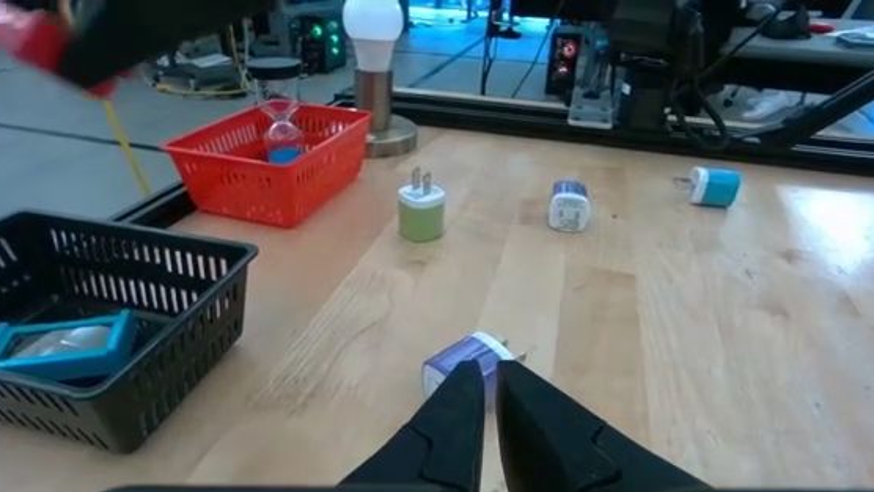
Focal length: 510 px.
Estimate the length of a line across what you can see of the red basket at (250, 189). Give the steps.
Physical span ≈ 15.6 cm
Edges: (168, 151), (358, 172)
Apparent span = √((358 - 168)² + (172 - 151)²) = 191 px
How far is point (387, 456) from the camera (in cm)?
6.5
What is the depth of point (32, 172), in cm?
248.4
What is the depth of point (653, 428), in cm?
24.0
